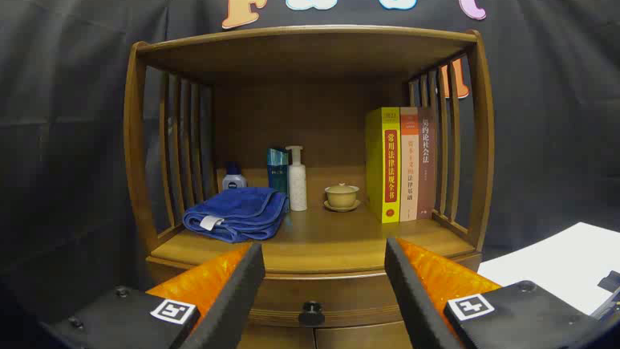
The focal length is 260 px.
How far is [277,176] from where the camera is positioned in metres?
0.636

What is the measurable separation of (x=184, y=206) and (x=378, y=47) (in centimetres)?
53.0

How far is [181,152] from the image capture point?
0.535 meters

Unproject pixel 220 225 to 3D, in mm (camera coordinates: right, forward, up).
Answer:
(-165, 459, -112)

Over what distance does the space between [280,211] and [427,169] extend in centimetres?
32.2

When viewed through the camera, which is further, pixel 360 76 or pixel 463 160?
pixel 463 160

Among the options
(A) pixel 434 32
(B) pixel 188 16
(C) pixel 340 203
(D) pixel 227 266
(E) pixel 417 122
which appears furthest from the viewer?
(B) pixel 188 16

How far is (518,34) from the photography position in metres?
0.797

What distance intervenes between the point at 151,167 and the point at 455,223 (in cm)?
104.4

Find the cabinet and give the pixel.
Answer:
(311, 338)

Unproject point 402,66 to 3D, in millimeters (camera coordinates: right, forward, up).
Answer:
(198, 494, 263)

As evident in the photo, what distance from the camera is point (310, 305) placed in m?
0.359

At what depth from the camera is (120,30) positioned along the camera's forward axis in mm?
679

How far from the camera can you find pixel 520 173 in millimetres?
950

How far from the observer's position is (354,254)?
0.405 metres

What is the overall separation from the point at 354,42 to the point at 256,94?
384 mm

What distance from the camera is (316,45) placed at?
375 millimetres

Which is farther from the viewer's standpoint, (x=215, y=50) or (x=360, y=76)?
(x=360, y=76)
